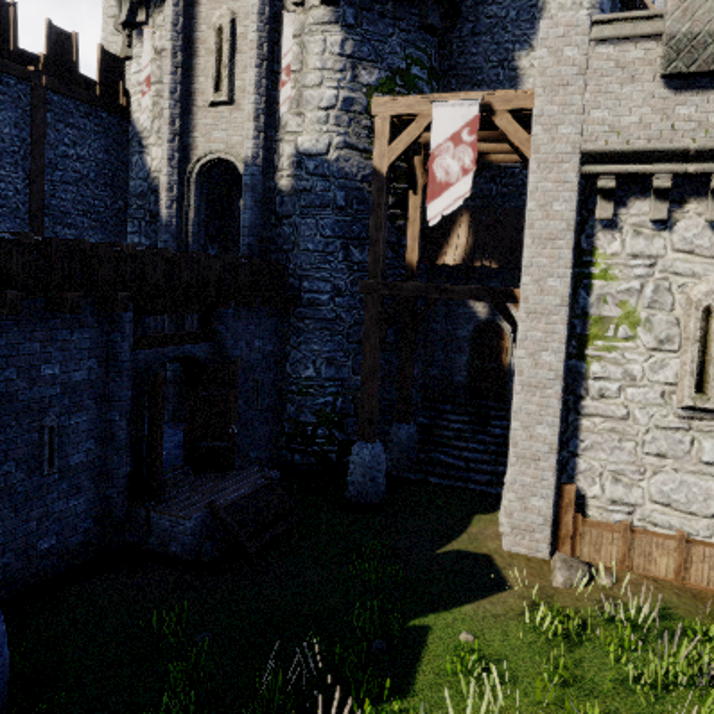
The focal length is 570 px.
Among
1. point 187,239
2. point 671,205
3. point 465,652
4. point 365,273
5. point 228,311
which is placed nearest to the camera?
point 465,652

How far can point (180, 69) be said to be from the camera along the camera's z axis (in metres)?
17.0

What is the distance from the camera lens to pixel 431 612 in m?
9.77

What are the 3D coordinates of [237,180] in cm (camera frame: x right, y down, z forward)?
(-393, -594, 1929)

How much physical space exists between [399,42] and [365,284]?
766 cm

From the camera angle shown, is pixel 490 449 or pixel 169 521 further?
pixel 490 449

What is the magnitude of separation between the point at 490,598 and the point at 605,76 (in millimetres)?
9910

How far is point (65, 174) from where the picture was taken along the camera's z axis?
17.9 m

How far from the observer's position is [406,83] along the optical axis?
16243mm

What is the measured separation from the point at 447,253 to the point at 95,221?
37.2 ft

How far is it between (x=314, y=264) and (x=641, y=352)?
8982mm

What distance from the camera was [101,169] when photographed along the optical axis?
19.0 meters

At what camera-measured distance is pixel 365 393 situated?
14.3 metres

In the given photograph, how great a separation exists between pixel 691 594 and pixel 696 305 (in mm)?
5471

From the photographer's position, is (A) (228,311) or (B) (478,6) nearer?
(A) (228,311)

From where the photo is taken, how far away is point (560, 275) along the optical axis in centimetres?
1104

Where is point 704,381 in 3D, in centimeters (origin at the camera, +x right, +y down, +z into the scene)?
(669, 46, 1053)

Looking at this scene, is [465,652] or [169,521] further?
[169,521]

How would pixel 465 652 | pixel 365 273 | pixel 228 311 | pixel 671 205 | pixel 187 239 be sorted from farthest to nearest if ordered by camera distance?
pixel 187 239, pixel 365 273, pixel 228 311, pixel 671 205, pixel 465 652

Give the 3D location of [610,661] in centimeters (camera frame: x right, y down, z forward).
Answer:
(382, 453, 856)

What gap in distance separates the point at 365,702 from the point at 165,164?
1512 cm

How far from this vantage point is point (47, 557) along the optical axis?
10636 mm

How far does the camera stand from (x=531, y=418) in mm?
11577
